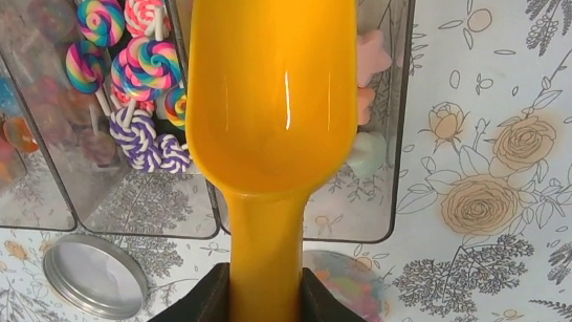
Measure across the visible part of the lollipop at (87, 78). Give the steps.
Actual span ≈ 1.7 cm
Opposite edges: (69, 80), (102, 77)
Span in pixels = √((102 - 69)² + (80 - 77)²) = 33 px
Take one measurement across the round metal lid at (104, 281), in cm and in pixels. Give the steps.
Actual span ≈ 8.6 cm
Opposite edges: (48, 250), (142, 302)
Span in pixels = √((142 - 48)² + (302 - 250)²) = 107 px
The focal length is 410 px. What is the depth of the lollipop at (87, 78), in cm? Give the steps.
Distance from the camera = focal length × actual span / span in pixels = 410 × 1.7 / 33 = 21.1 cm
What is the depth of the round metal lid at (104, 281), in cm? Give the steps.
Distance from the camera = focal length × actual span / span in pixels = 410 × 8.6 / 107 = 33.0 cm
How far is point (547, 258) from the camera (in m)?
0.24
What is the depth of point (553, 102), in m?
0.19
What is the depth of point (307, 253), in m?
0.27
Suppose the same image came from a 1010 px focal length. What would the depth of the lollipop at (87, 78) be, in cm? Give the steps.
Distance from the camera = focal length × actual span / span in pixels = 1010 × 1.7 / 33 = 52.0 cm
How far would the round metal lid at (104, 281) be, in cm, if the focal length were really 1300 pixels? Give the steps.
Distance from the camera = focal length × actual span / span in pixels = 1300 × 8.6 / 107 = 104.5 cm
